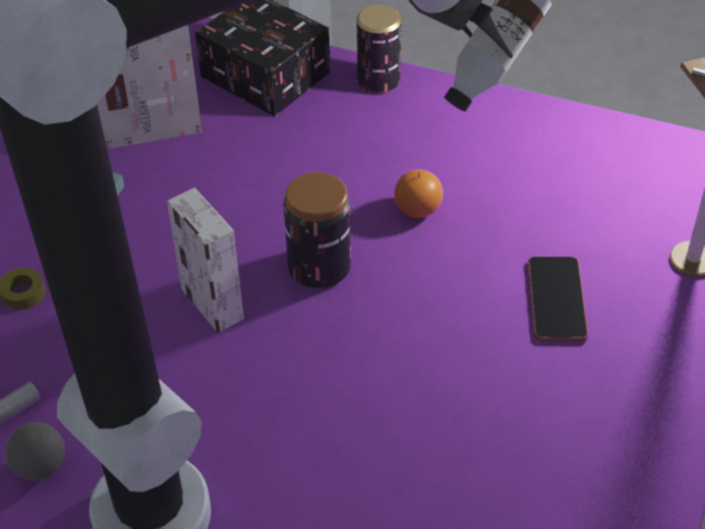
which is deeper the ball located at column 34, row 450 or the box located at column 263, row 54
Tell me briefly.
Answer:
The farther one is the box.
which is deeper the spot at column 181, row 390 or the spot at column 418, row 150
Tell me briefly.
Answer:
The farther one is the spot at column 418, row 150.
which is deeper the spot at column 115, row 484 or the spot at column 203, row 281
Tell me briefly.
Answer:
The farther one is the spot at column 203, row 281.
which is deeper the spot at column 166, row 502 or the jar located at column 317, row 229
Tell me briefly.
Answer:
The farther one is the jar located at column 317, row 229.
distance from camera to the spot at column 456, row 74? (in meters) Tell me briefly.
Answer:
I'd say 1.44 meters.
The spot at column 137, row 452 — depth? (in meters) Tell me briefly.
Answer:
1.26 meters or so.
